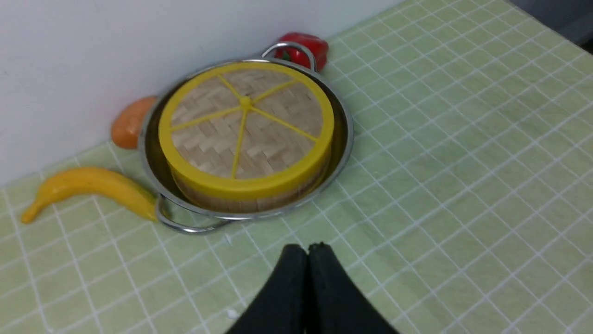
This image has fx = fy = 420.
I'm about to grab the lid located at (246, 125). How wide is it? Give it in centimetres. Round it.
20 cm

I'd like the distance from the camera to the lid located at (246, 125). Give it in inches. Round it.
19 in

